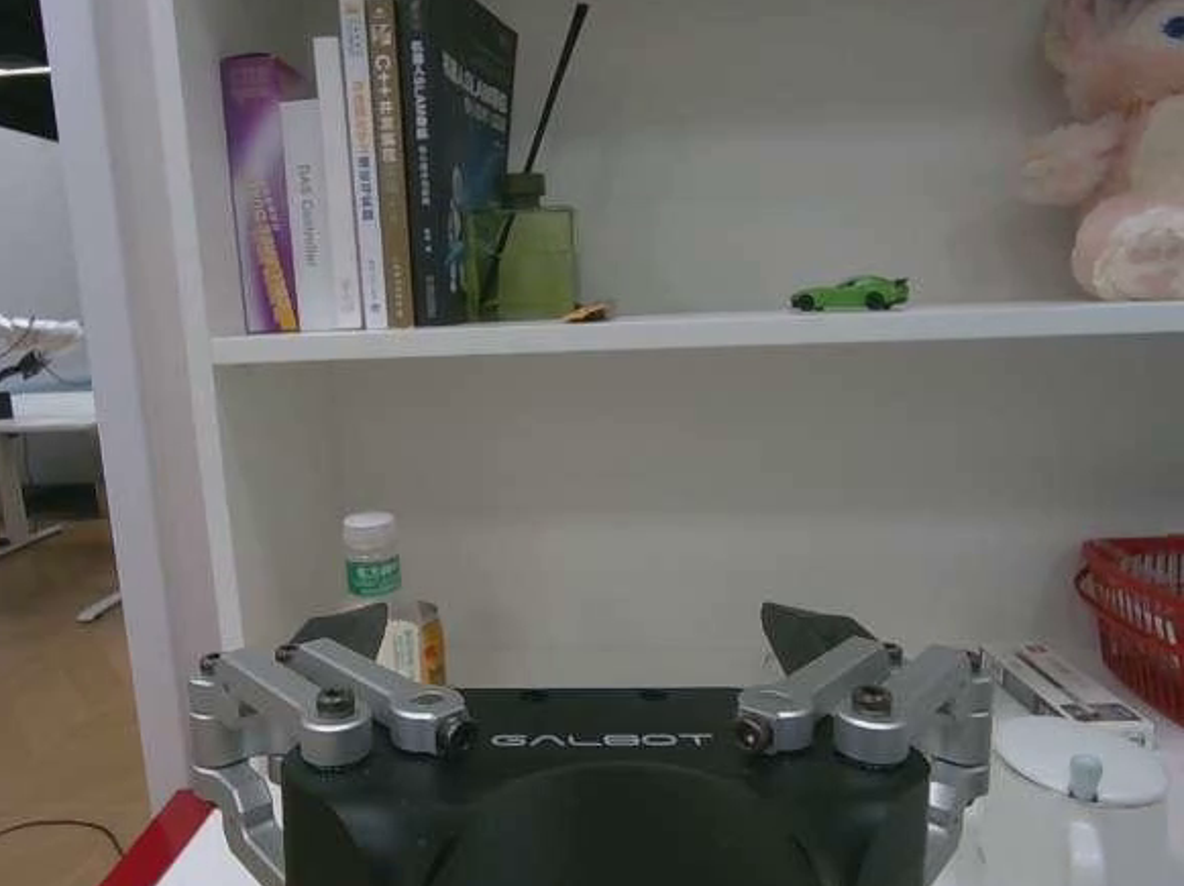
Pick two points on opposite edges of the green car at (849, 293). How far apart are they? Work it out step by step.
True span: about 8.0 cm
Edge pixels: (793, 293), (909, 293)
Apparent span = 909 - 793 = 116 px
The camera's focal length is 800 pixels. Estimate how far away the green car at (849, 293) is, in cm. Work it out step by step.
Depth = focal length * true span / apparent span = 800 * 8.0 / 116 = 55.2 cm
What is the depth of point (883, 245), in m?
0.737
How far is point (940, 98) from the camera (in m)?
0.710
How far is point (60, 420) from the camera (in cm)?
285.7
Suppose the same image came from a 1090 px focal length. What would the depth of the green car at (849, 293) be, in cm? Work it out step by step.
Depth = focal length * true span / apparent span = 1090 * 8.0 / 116 = 75.2 cm
